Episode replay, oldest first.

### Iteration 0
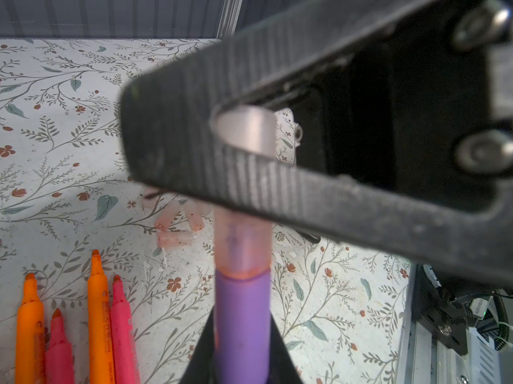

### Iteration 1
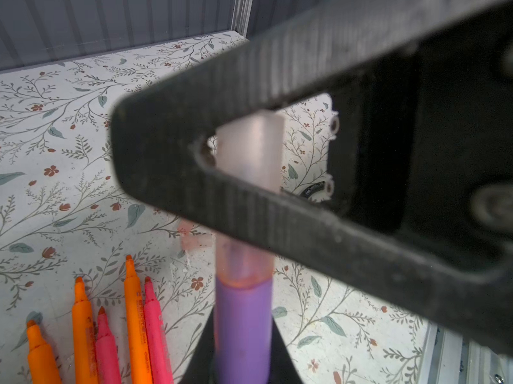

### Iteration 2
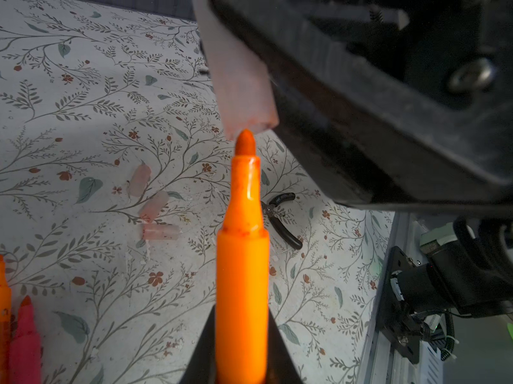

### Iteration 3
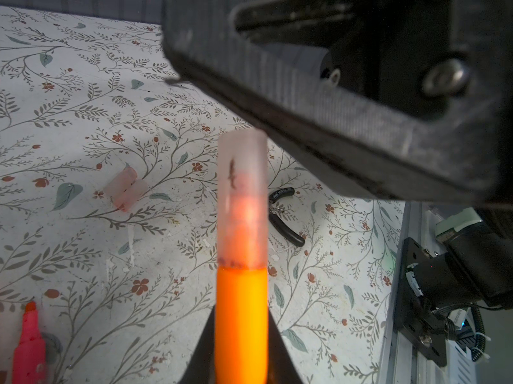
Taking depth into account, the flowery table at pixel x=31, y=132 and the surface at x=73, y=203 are 3.9 in apart.
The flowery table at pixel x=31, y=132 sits 8.4 in from the camera.
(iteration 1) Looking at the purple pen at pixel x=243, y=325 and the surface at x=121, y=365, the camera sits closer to the purple pen at pixel x=243, y=325.
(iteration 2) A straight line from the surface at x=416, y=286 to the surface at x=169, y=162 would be 16.0 in long.
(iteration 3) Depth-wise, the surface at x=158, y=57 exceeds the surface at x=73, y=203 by 8.9 in.
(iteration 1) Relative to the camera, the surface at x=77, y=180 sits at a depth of 10.2 in.
